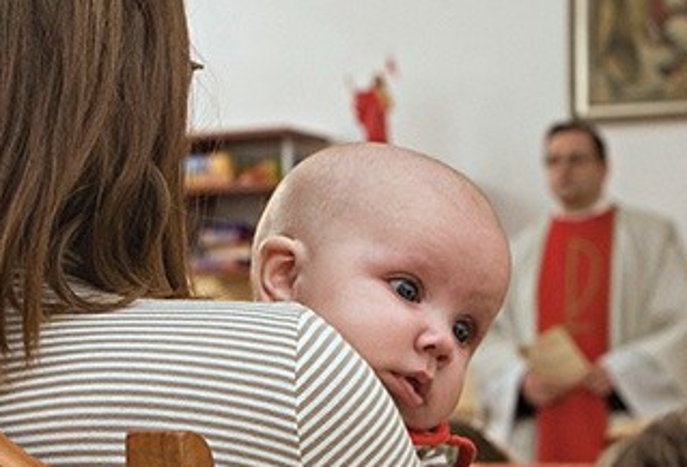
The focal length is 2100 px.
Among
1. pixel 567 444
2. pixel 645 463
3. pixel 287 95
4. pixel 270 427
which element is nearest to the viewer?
pixel 270 427

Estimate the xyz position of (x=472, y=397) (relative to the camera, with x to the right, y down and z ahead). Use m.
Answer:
(0.50, 0.64, 8.18)

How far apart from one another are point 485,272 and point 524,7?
6.99 metres

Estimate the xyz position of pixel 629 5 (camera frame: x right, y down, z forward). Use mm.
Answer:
(1139, -907, 8332)

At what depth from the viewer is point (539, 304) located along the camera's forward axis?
7.99 meters

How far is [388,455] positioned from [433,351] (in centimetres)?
30

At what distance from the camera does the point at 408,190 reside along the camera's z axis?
5.57ft

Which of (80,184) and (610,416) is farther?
(610,416)

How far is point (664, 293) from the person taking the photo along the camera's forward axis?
7848 mm

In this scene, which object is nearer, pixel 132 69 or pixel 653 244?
pixel 132 69

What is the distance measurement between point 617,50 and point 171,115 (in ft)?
22.9

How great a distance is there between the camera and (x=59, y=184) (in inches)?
55.3

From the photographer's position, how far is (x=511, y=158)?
8.51m

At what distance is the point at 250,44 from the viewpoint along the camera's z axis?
911 centimetres

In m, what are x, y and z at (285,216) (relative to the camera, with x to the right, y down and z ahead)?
(-0.05, -0.01, 1.74)

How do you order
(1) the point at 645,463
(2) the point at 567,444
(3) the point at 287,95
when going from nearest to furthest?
(1) the point at 645,463 → (2) the point at 567,444 → (3) the point at 287,95

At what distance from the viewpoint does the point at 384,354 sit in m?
1.61

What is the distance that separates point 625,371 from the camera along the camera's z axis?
7.64m

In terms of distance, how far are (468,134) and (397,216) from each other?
6902 mm

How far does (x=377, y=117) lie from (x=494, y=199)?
2.02ft

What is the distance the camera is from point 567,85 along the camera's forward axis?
27.7ft

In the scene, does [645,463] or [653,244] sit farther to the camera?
[653,244]

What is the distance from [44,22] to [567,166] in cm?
650
